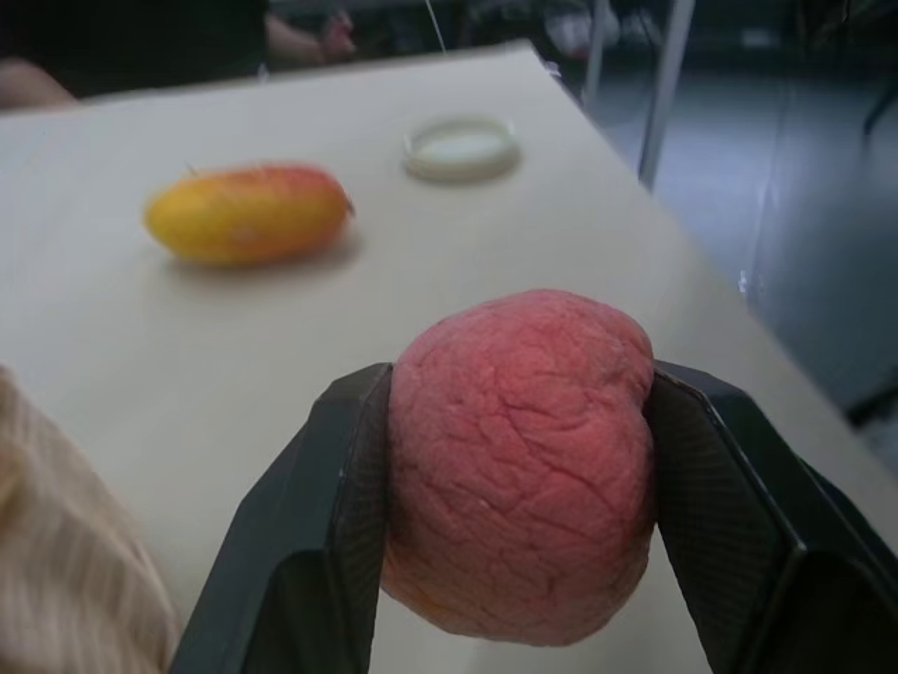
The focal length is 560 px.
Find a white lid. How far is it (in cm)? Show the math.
Position in the image: (459, 148)
Edge pixels: (406, 148), (518, 148)
Apparent size = 518 − 406 = 112 px
Actual size ≈ 8.3 cm
Distance = focal length × actual size ÷ apparent size = 560 × 8.3 ÷ 112 = 41.5 cm
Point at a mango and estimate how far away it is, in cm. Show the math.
Position in the image: (270, 211)
Edge pixels: (147, 229), (349, 201)
Apparent size = √((349 − 147)² + (229 − 201)²) = 204 px
Actual size ≈ 11.3 cm
Distance = focal length × actual size ÷ apparent size = 560 × 11.3 ÷ 204 = 31.0 cm
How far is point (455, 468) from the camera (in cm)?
7.7
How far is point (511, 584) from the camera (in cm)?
7.7
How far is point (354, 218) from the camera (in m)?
0.349
